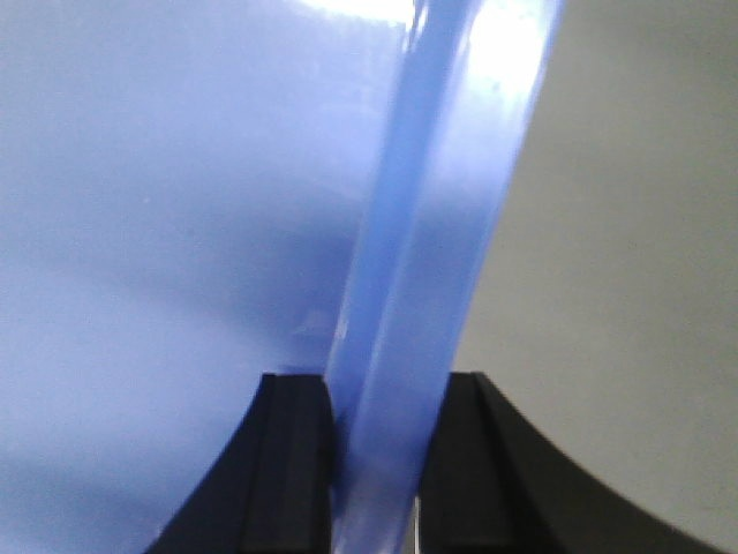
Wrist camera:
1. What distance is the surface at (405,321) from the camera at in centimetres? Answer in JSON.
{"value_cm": 10}
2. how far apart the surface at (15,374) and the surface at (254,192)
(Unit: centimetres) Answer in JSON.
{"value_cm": 9}
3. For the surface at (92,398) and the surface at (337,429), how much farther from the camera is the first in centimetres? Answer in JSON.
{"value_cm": 7}
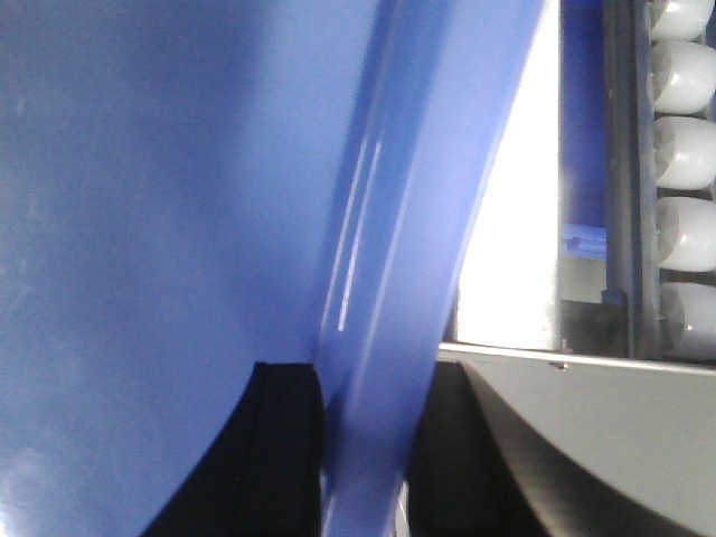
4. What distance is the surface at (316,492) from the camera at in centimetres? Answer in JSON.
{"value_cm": 8}
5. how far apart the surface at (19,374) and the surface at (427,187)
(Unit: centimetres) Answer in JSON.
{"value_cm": 14}
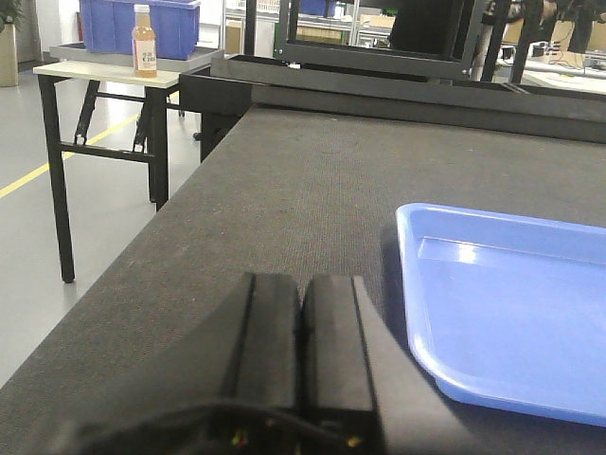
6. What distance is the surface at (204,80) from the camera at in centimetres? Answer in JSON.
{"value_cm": 102}
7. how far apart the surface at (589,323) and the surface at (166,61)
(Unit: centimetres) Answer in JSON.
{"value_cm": 134}
